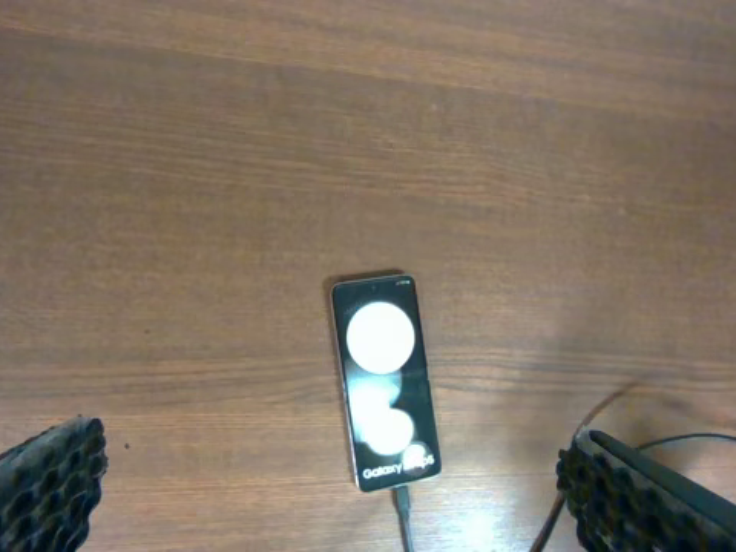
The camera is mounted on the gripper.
What's the spatial distance between the surface at (161, 252) and the surface at (620, 335) (centimetres)?

41cm

What depth does the camera see the surface at (161, 252) at (centimetres)?

37cm

Camera-to-surface at (353, 209) range (centimetres)?

41cm

which one is more distant the surface at (126, 85) or the surface at (620, 335)

the surface at (620, 335)

So how far is the surface at (126, 85) from the surface at (198, 391) (centimetres)?

24cm

Can you tell how far the surface at (220, 356) is from the camera (centimetres)?

37cm

From the surface at (48, 206), how far is the surface at (220, 356) (centimetres)?

17cm

